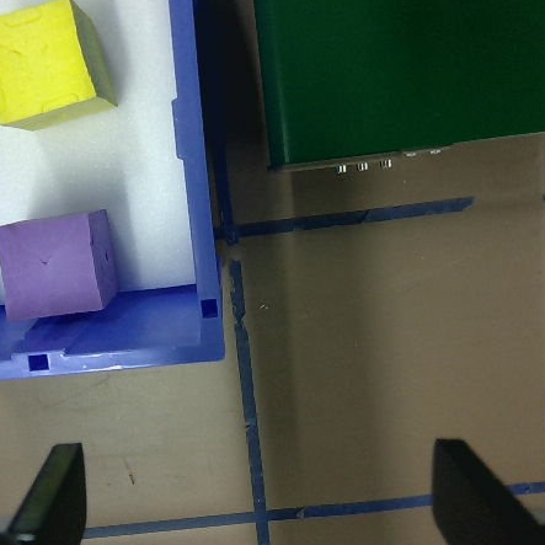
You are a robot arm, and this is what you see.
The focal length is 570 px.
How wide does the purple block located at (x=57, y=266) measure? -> 7.2 centimeters
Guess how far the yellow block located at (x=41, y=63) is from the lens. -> 32.8 centimeters
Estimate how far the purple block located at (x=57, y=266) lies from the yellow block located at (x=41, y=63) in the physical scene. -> 11.9 centimeters
